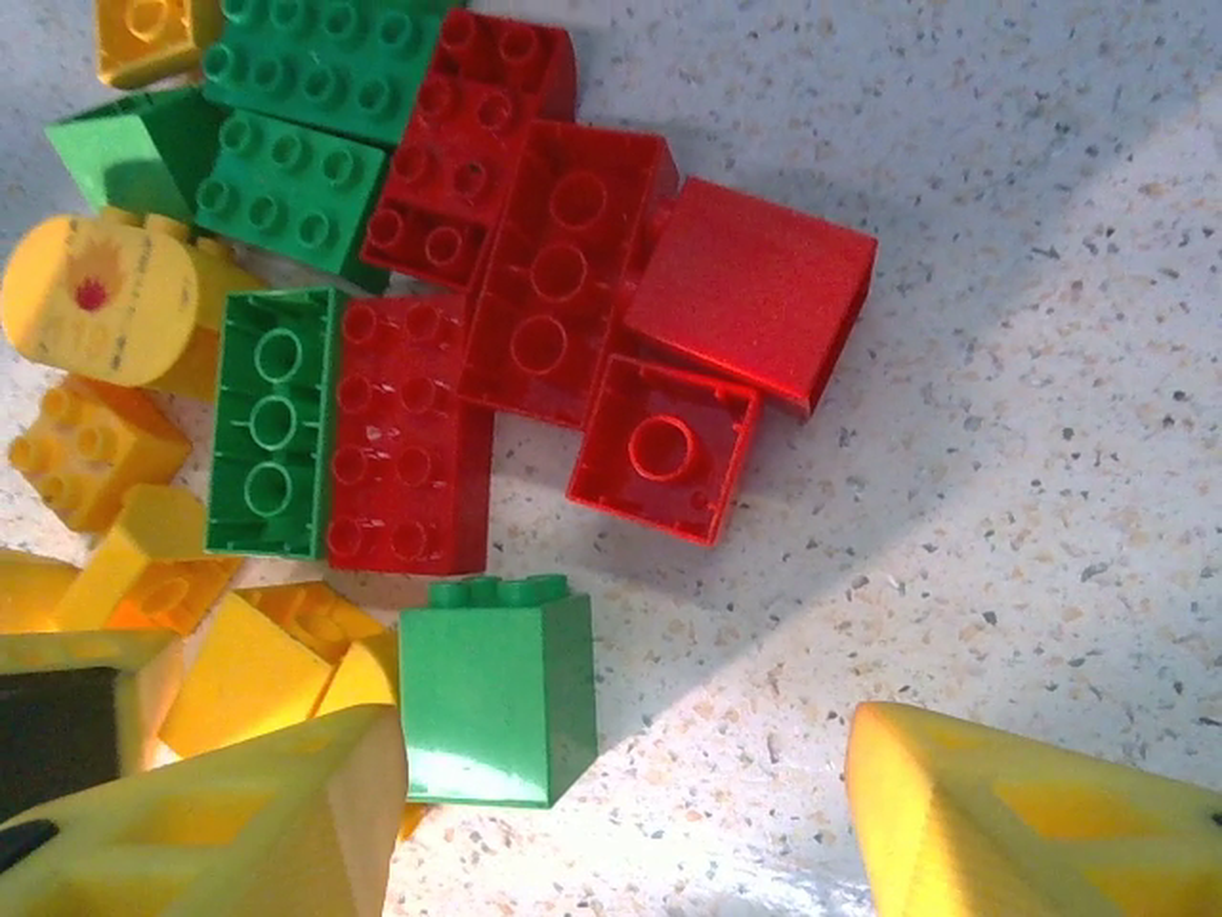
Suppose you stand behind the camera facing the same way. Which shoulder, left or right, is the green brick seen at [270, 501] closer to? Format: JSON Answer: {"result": "left"}
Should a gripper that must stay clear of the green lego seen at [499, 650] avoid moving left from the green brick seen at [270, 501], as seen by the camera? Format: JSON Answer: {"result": "no"}
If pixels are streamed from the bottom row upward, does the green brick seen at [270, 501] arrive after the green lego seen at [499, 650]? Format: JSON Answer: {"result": "yes"}
